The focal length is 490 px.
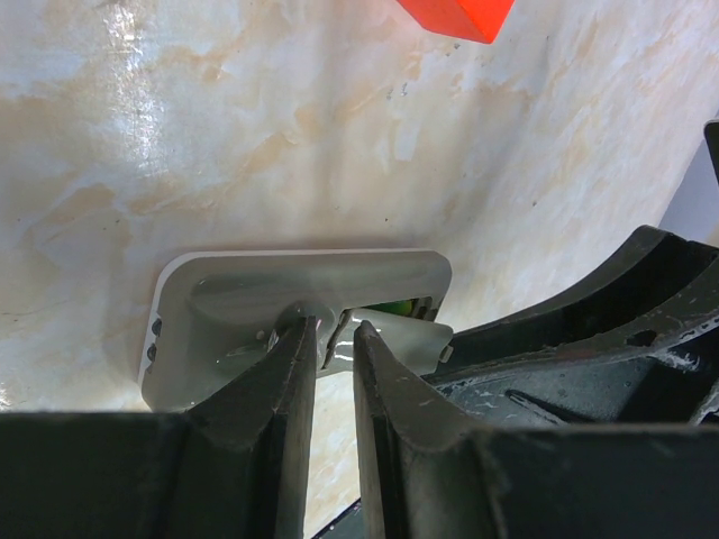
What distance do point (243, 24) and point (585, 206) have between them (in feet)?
1.091

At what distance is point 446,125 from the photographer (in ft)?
0.629

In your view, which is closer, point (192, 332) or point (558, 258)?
point (192, 332)

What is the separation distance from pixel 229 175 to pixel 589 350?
0.130 meters

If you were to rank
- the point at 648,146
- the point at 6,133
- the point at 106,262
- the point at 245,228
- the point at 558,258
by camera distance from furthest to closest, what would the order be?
the point at 648,146, the point at 558,258, the point at 245,228, the point at 106,262, the point at 6,133

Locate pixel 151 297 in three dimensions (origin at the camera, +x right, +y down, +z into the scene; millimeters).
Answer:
(-57, 7, 128)

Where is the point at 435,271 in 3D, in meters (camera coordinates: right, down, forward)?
(0.031, 0.001, 0.203)

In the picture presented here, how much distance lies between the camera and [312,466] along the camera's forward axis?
25.0 centimetres

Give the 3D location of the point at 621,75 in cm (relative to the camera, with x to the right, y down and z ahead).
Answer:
(15.9, -11.8, 30.2)

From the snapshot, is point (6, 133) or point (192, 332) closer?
point (6, 133)

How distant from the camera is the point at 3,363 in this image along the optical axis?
0.107 metres

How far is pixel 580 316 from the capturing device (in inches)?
7.99

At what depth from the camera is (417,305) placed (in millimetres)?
197

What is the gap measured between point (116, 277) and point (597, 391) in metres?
0.158

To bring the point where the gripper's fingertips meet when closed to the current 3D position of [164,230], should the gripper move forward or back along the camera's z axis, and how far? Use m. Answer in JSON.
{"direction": "back", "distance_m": 0.027}

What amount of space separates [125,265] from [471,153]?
153mm

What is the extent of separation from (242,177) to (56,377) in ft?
0.232

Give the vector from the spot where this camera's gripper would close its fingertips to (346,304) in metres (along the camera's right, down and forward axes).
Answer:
(0.005, -0.008, 0.013)

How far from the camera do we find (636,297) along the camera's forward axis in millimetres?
201

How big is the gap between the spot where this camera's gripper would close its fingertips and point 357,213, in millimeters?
49

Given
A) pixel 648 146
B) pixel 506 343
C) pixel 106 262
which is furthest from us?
pixel 648 146

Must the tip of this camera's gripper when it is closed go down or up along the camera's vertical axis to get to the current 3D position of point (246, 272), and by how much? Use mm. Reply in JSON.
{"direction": "up", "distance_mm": 19}

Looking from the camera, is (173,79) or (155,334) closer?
(173,79)

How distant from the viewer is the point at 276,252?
0.152m

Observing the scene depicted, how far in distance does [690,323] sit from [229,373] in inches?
5.58

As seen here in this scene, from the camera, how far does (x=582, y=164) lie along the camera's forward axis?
1.075ft

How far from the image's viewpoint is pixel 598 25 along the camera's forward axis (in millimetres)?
248
